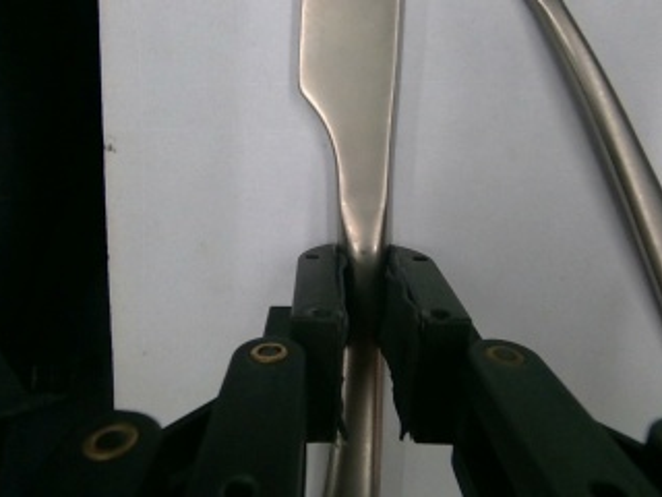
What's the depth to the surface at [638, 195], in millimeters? 93
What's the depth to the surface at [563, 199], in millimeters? 107
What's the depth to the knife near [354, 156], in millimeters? 85
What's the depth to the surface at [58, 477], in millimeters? 47
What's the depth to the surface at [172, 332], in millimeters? 108
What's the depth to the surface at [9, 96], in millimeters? 144
